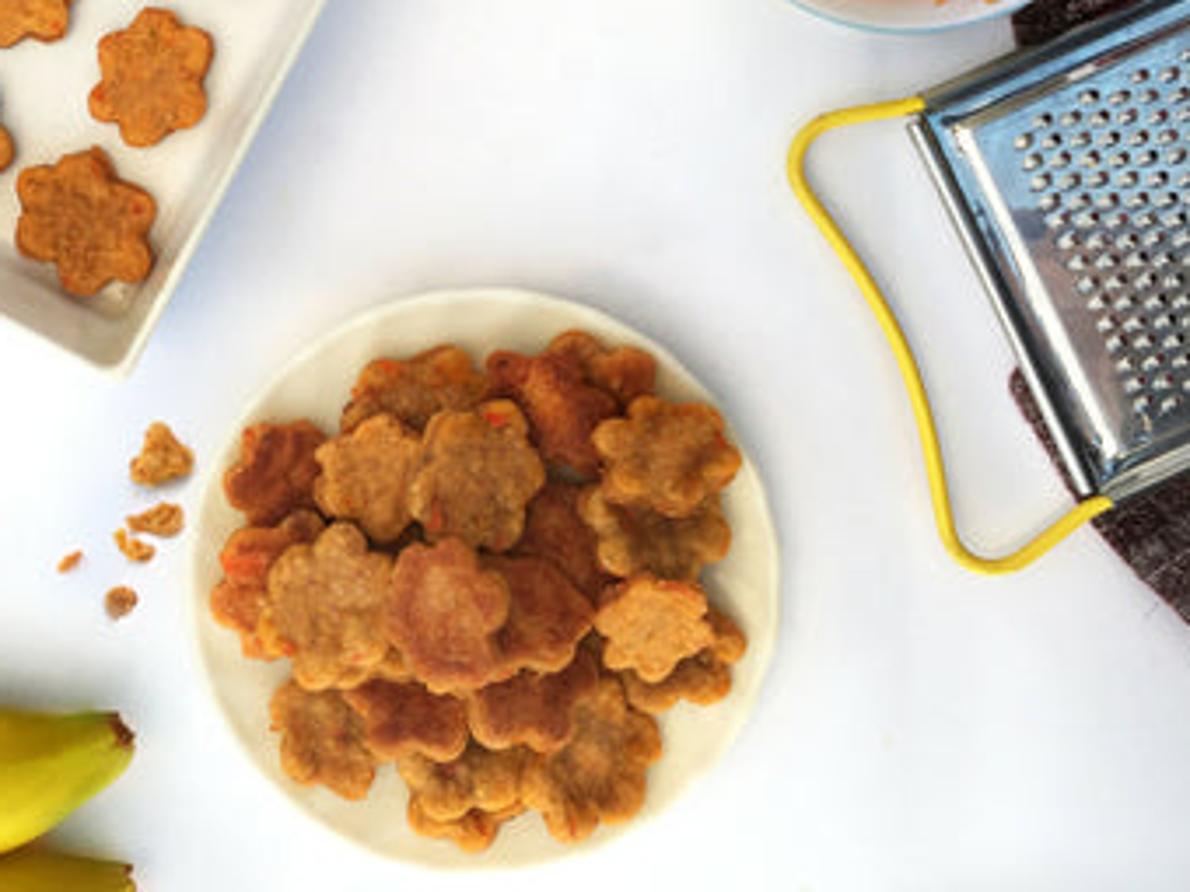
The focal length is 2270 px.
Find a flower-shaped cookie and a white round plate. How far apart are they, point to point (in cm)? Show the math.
Flower-shaped cookie: at (330, 606), depth ~ 60.4 cm
White round plate: at (320, 404), depth ~ 62.7 cm
Difference across the image ~ 5.2 cm
Depth difference = 62.7 - 60.4 = 2.3 cm
Total distance = sqrt(difference across the image**2 + depth difference**2) = sqrt(5.2**2 + 2.3**2) = 5.7 cm
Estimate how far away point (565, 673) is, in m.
0.611
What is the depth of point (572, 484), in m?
0.627
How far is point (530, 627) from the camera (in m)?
0.600
